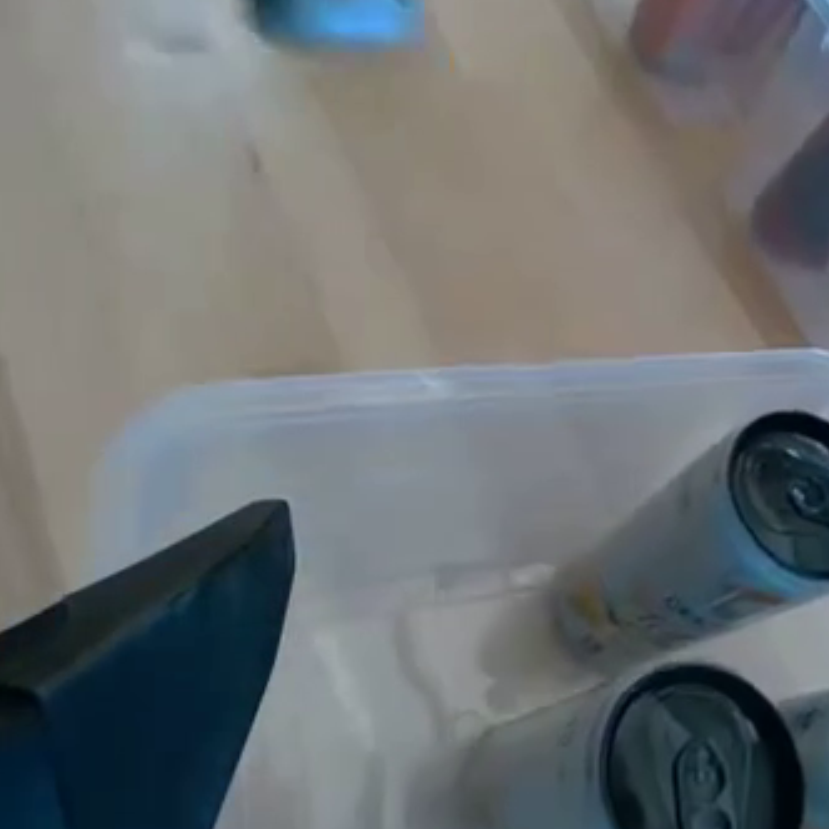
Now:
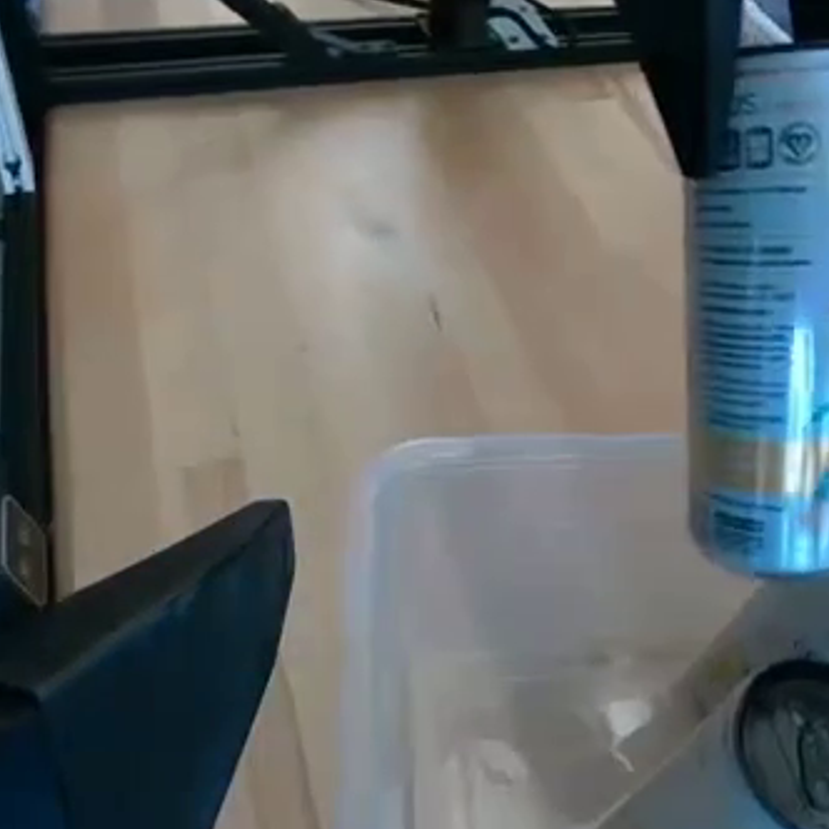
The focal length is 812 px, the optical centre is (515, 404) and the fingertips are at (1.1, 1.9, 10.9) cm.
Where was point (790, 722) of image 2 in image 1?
[666, 742]
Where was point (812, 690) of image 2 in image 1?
[693, 698]
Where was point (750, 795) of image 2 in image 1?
out of view
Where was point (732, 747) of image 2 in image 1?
[598, 777]
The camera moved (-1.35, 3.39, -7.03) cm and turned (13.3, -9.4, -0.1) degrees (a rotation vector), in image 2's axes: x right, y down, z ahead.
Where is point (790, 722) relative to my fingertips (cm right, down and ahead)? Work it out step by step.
Same point in image 1: (666, 742)
Lens distortion: small
Without the rotation = (666, 742) rotated by (-13.3, 9.4, 0.1) degrees = (842, 1018)
Parallax in y = 1018 − 722 = 296 px
Pixels from centre = 1018 − 404 = 614 px
Depth = (focal length × move down − pixels from centre × move ahead) / parallax = (812 × 3.39 − 614 × (-7.03)) / 296 = (2752.68 − (-4316.42)) / 296 = 7069.1 / 296 = 23.9 cm
Right of the camera ≈ 8.2 cm
Down from the camera ≈ 9.5 cm
From the fingertips = (right, down, depth) − fingertips = (8.2, 9.5, 23.9) − (1.1, 1.9, 10.9) = (7.1, 7.6, 13.0) cm
Between the fingers? no
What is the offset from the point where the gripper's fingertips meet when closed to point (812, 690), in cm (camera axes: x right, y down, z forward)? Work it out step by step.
Same point in image 1: (693, 698)
Lens distortion: small
Without the rotation = (693, 698) rotated by (-13.3, 9.4, 0.1) degrees = (872, 962)
Parallax in y = 962 − 690 = 272 px
Pixels from centre = 962 − 404 = 558 px
Depth = (focal length × move down − pixels from centre × move ahead) / parallax = (812 × 3.39 − 558 × (-7.03)) / 272 = (2752.68 − (-3922.74)) / 272 = 6675.42 / 272 = 24.5 cm
Right of the camera ≈ 9.1 cm
Down from the camera ≈ 8.7 cm
From the fingertips = (right, down, depth) − fingertips = (9.1, 8.7, 24.5) − (1.1, 1.9, 10.9) = (8.0, 6.8, 13.6) cm
Between the fingers? no
